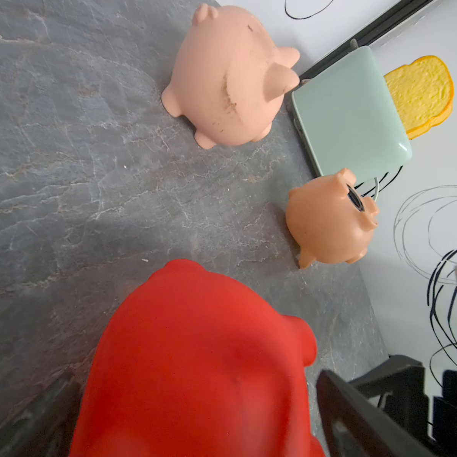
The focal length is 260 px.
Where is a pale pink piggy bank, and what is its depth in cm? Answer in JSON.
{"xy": [233, 77], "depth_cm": 21.8}
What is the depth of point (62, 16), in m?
0.20
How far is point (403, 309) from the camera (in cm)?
61.2
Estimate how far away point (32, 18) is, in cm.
18.2
